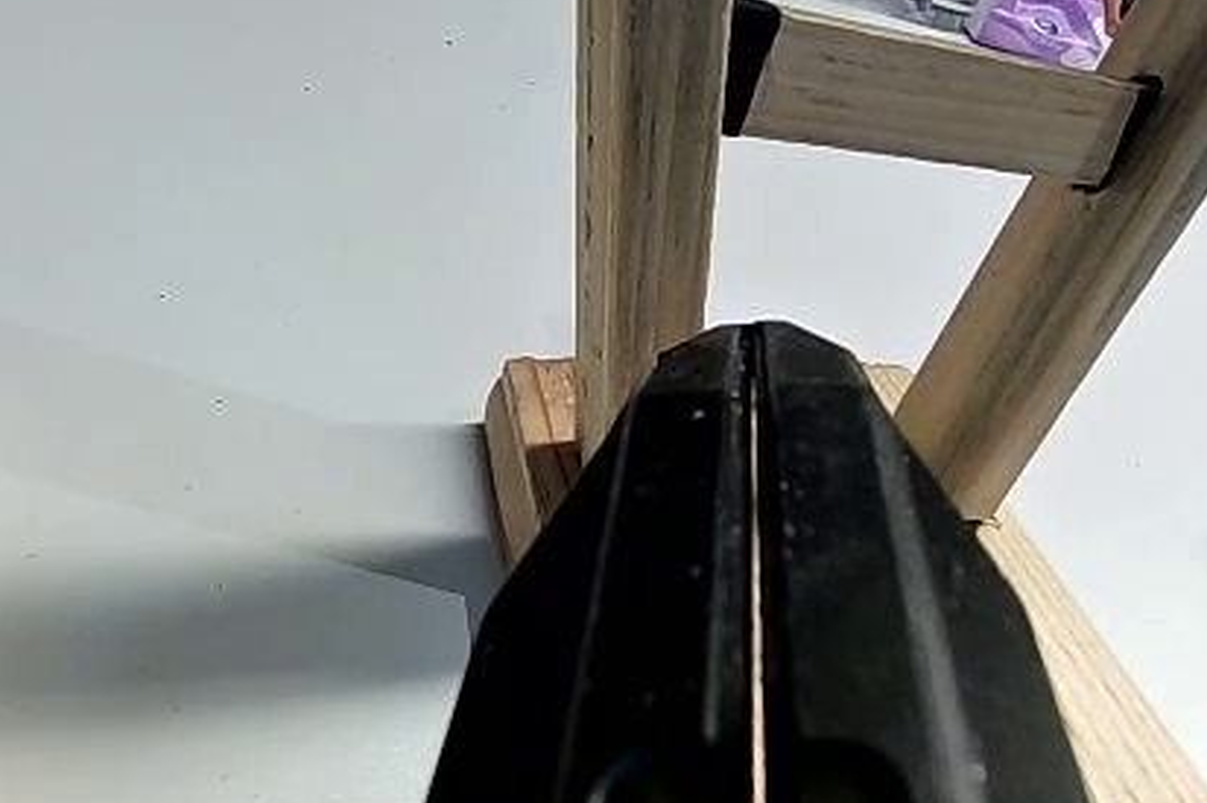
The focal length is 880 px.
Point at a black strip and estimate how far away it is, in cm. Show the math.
Location: (752, 16)
Edges: (743, 125), (757, 1)
Size in pixels = sqrt((757 - 743)^2 + (125 - 1)^2) = 125 px
Physical size ≈ 2.2 cm
Distance from the camera = focal length * physical size / size in pixels = 880 * 2.2 / 125 = 15.5 cm
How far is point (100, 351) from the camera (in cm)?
21.6
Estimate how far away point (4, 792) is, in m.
0.141
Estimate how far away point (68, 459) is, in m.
0.191
